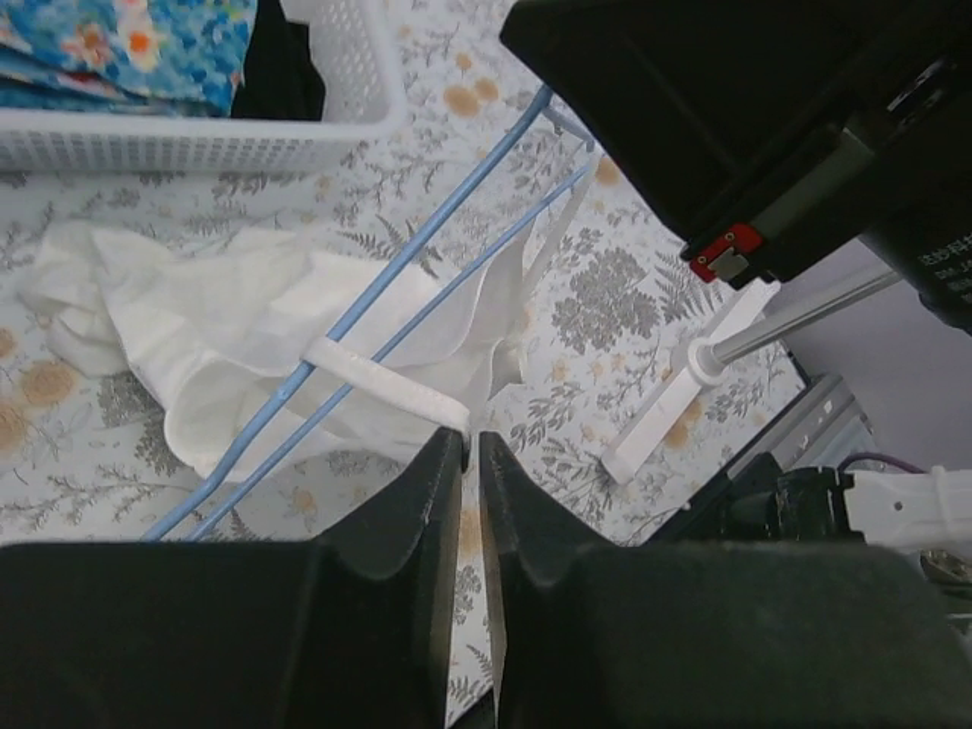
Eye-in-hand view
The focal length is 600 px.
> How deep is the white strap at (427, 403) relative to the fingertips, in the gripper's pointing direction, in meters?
Along the gripper's pointing direction, the white strap at (427, 403) lies ahead of the fingertips by 0.010 m.
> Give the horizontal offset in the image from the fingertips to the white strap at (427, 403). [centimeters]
The left/right gap between the gripper fingers and the white strap at (427, 403) measures 1.1 cm left.
